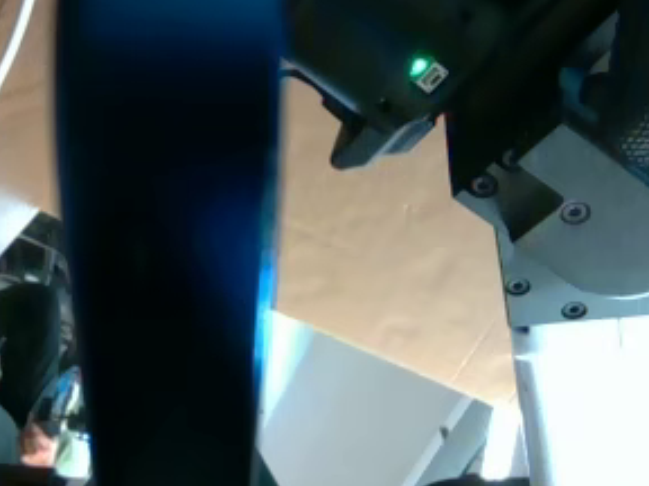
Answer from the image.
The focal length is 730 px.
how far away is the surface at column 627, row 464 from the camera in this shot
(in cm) 26.6cm
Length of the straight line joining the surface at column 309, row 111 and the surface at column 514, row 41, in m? 0.708m
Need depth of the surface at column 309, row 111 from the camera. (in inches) 34.7in
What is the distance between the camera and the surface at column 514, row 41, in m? 0.184m
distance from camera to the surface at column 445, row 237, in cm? 94.5cm
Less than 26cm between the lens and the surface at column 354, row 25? yes
